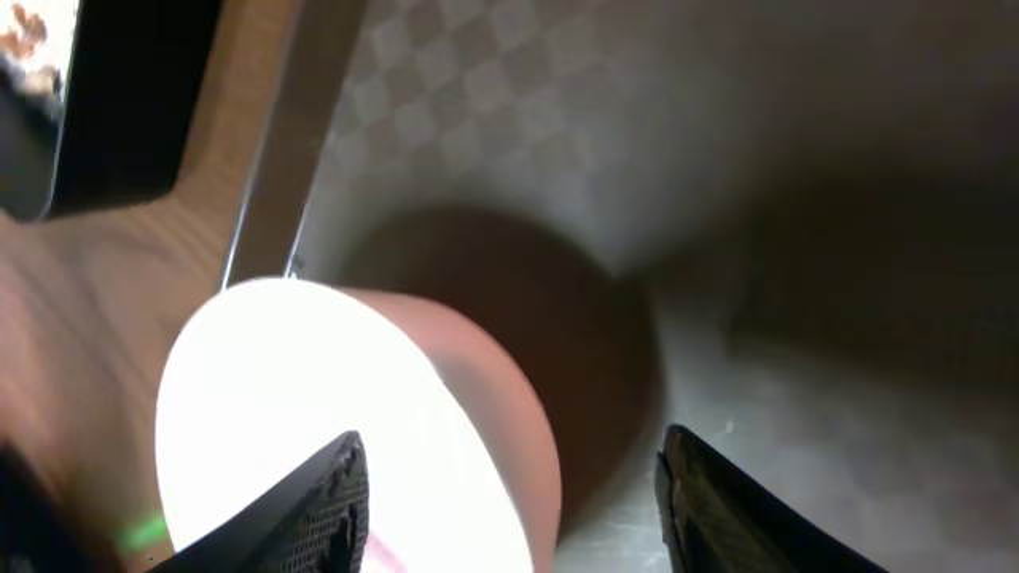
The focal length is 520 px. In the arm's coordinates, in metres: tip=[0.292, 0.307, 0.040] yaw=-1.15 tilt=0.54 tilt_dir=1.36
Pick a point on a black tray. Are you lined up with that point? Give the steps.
Black tray: pixel (97, 161)
Going straight down, the gripper lands at: (522, 455)
Error right in the image ≈ -0.159 m
Error up in the image ≈ 0.064 m
Image right, in the arm's axes = (cos(yaw), sin(yaw)) = (cos(-1.15), sin(-1.15)) = (0.408, -0.913)
Image up, in the arm's axes = (-sin(yaw), cos(yaw)) = (0.913, 0.408)
Move = error right · image right + error up · image up = -0.159 · (0.408, -0.913) + 0.064 · (0.913, 0.408) = (-0.006, 0.171) m
New position = tip + move = (0.292, 0.307) + (-0.006, 0.171) = (0.286, 0.478) m
Distance to move = √((-0.006)² + 0.171²) = 0.171 m
Lined up (within 0.02 m)? 0.171 ≥ 0.02, so no
